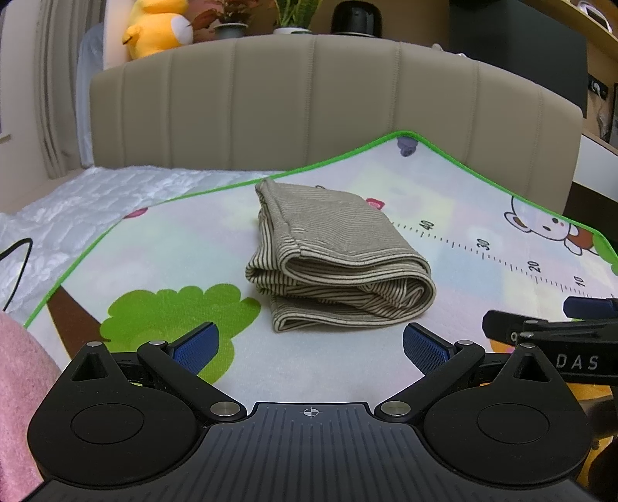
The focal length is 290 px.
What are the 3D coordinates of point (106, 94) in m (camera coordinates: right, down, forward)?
(-0.595, -0.471, 0.598)

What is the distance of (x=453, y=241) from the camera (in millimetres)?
397

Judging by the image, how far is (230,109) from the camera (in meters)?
0.59

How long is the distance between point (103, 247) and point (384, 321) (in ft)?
1.18

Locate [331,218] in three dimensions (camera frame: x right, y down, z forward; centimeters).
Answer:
(2.2, -3.6, 28.3)

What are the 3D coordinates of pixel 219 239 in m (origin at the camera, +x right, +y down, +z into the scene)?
(-0.116, -0.021, 0.363)

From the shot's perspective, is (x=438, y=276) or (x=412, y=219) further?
(x=412, y=219)

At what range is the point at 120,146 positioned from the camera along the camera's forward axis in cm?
67.0

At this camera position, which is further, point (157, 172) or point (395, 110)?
point (157, 172)

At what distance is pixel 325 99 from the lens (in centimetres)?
55.5

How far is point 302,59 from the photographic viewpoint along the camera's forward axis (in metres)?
0.52

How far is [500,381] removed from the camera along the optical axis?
6.2 centimetres

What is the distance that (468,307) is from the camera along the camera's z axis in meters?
0.28

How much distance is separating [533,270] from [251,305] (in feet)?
1.32

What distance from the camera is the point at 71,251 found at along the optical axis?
32.5 centimetres

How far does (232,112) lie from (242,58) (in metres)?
0.13

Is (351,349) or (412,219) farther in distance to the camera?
(412,219)

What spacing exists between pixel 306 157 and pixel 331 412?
61.5 cm

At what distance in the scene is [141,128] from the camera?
638 mm

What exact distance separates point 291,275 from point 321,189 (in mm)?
180

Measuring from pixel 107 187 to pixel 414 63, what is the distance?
2.393ft

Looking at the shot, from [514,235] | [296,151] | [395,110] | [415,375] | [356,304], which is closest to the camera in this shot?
[415,375]

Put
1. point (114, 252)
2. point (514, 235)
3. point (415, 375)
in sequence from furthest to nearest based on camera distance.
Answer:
1. point (514, 235)
2. point (114, 252)
3. point (415, 375)
